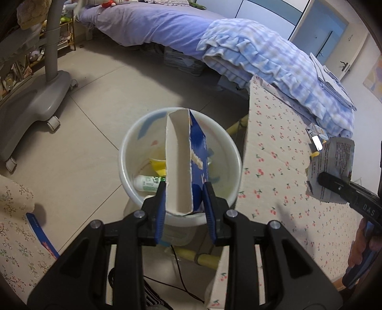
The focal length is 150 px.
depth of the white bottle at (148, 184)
12 inches
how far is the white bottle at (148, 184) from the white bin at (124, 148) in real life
6 inches
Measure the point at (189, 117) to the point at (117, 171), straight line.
17 inches
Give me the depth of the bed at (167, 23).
20 inches
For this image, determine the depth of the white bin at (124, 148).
7 inches
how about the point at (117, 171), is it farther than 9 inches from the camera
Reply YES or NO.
YES
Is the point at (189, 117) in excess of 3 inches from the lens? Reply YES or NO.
YES
